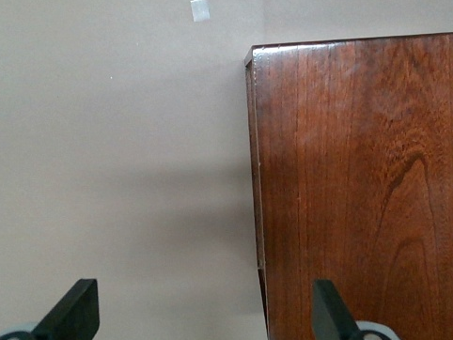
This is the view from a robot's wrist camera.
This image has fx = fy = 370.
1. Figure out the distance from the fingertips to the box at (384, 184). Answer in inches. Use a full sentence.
Distance from the claw tips to the box at (384, 184) is estimated at 10.2 in.
